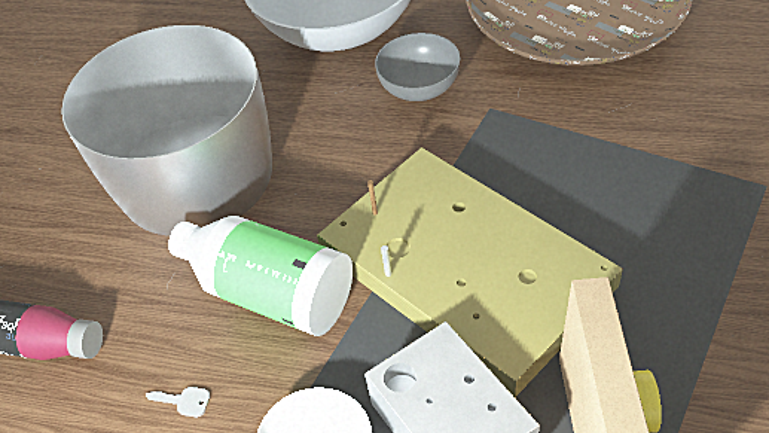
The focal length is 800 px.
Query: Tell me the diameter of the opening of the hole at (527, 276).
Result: 1.4 cm
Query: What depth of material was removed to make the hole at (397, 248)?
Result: 0.4 cm
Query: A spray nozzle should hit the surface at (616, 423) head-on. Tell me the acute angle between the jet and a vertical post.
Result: 0°
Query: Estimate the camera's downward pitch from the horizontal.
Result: 50°
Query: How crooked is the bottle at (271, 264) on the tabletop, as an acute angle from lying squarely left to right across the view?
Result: 27°
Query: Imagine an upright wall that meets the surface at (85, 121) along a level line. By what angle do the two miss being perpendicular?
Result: 87°
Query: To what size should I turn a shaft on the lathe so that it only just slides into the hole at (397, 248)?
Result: 2.1 cm
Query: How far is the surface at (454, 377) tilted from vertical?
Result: 90°
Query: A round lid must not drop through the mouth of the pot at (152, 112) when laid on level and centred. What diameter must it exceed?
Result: 16.4 cm
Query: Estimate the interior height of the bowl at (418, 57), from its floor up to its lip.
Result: 2.6 cm
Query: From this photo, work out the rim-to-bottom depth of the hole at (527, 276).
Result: 0.4 cm
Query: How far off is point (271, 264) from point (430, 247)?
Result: 13.1 cm
